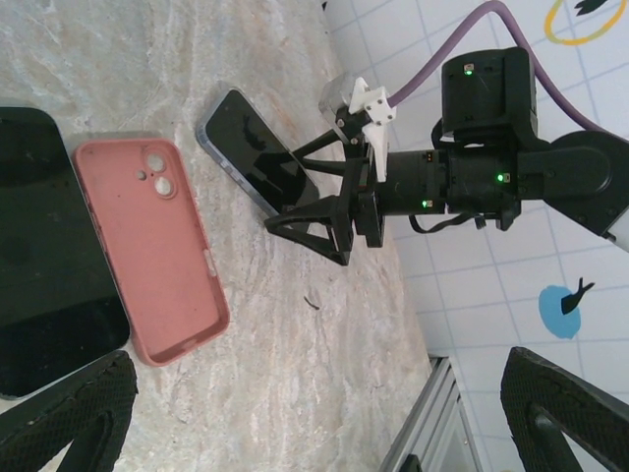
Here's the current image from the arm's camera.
### Sorting detections by x descending, would the black phone come after or before an object sitting exactly at the image centre?
after

### Judged from the camera's view, is the sentence 'the black phone is not on the gripper's right' false or true?
true

